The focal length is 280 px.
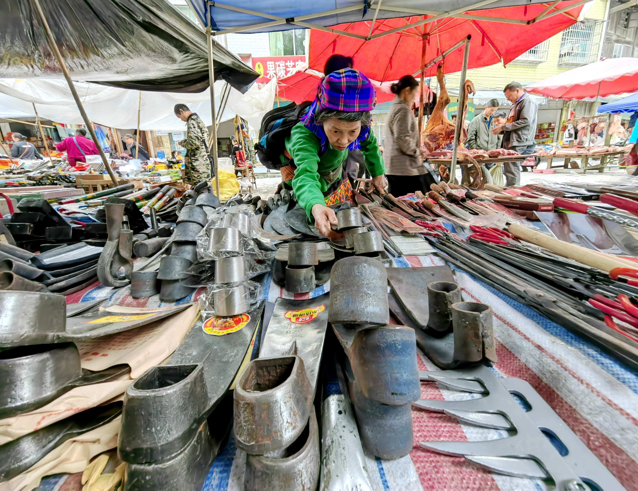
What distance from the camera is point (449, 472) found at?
1.70 feet

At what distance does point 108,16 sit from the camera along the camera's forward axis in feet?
7.58

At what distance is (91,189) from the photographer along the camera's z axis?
13.5 ft

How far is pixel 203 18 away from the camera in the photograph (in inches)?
100

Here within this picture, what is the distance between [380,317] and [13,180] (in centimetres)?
661

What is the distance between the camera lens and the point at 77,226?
5.90 feet

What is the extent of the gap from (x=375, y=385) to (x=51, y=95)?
1012 cm

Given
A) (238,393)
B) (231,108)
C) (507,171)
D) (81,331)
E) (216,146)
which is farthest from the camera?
(231,108)

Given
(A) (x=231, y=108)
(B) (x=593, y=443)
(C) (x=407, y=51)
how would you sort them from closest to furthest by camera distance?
(B) (x=593, y=443)
(C) (x=407, y=51)
(A) (x=231, y=108)

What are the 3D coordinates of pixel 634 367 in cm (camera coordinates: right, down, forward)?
(77, 30, 67)

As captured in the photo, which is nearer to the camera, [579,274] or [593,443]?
[593,443]

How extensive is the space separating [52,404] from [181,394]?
313 mm

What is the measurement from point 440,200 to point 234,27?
268 centimetres

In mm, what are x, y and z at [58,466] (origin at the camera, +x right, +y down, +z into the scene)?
(-478, 404, 505)

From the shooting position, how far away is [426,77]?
17.4 feet

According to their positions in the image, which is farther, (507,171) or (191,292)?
(507,171)

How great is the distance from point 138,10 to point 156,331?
2708 mm

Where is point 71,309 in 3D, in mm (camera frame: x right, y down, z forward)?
(-919, 239, 1023)

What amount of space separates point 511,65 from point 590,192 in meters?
16.5

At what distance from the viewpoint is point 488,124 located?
5.16 metres

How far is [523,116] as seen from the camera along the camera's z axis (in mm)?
4254

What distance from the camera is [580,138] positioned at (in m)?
10.4

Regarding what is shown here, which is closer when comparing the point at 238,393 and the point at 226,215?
the point at 238,393
